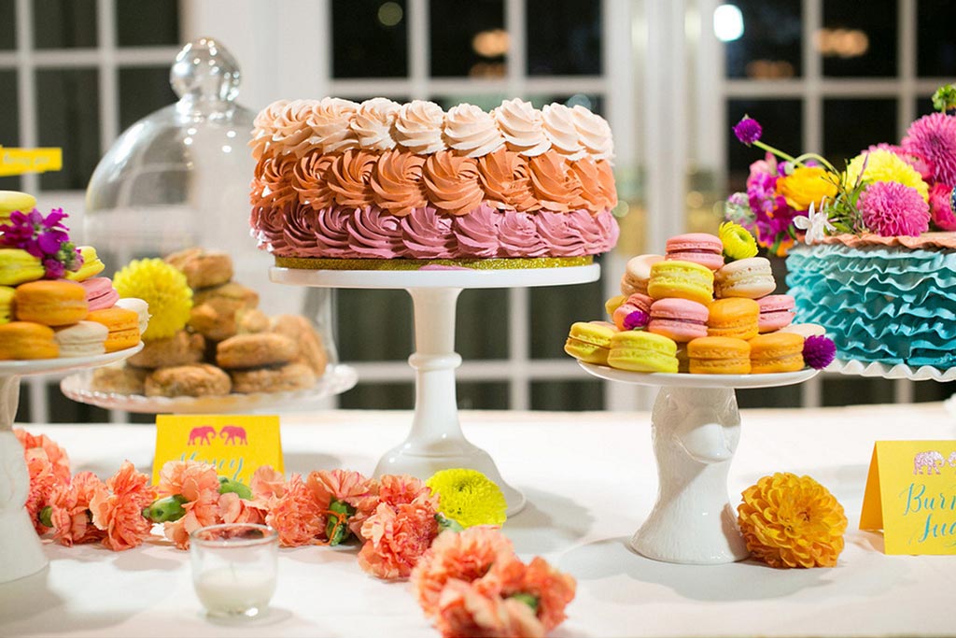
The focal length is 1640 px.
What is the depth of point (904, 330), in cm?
117.8
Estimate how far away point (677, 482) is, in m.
1.110
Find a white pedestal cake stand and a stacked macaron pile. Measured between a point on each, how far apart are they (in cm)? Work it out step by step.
White pedestal cake stand: pixel (439, 356), depth ≈ 128.3 cm
Stacked macaron pile: pixel (698, 317), depth ≈ 105.6 cm
Offset in the image plane ≈ 17.4 cm
Depth offset = 128.3 − 105.6 = 22.7 cm
Distance = √(offset in the image plane² + depth offset²) = √(17.4² + 22.7²) = 28.6 cm
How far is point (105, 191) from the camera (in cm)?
150.9
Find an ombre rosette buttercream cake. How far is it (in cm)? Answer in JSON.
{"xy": [431, 184], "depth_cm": 116.8}
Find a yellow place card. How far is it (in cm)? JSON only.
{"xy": [219, 443], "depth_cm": 125.7}
